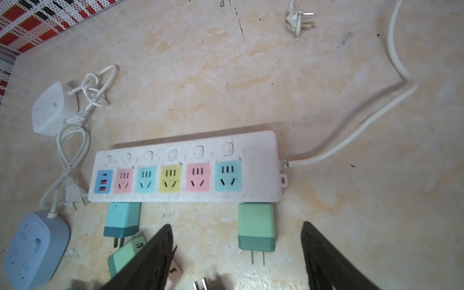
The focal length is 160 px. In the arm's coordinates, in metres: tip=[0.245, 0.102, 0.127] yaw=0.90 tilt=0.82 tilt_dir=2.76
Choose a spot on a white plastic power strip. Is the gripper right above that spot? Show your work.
White plastic power strip: pixel (226, 168)
Going straight down, the gripper lands at: (259, 218)
Gap right in the image ≈ -0.039 m
Gap up in the image ≈ 0.054 m
Image right, in the arm's axes = (cos(yaw), sin(yaw)) = (cos(0.90), sin(0.90)) = (0.622, 0.783)
Image up, in the arm's axes = (-sin(yaw), cos(yaw)) = (-0.783, 0.622)
Move = gap right × image right + gap up × image up = -0.039 × (0.622, 0.783) + 0.054 × (-0.783, 0.622) = (-0.067, 0.003) m
New position = tip + move = (0.245, 0.102) + (-0.067, 0.003) = (0.178, 0.105) m
Length of the move = √((-0.067)² + 0.003²) = 0.067 m
Lined up (within 0.02 m)? 0.067 ≥ 0.02, so no
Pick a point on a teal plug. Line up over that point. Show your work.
Teal plug: pixel (121, 225)
Going straight down, the gripper lands at: (259, 218)
Gap right in the image ≈ -0.198 m
Gap up in the image ≈ -0.016 m
Image right, in the arm's axes = (cos(yaw), sin(yaw)) = (cos(0.90), sin(0.90)) = (0.622, 0.783)
Image up, in the arm's axes = (-sin(yaw), cos(yaw)) = (-0.783, 0.622)
Move = gap right × image right + gap up × image up = -0.198 × (0.622, 0.783) + (-0.016) × (-0.783, 0.622) = (-0.111, -0.165) m
New position = tip + move = (0.245, 0.102) + (-0.111, -0.165) = (0.134, -0.063) m
Length of the move = √((-0.111)² + (-0.165)²) = 0.199 m
Lined up already (within 0.02 m)? 0.199 ≥ 0.02, so no
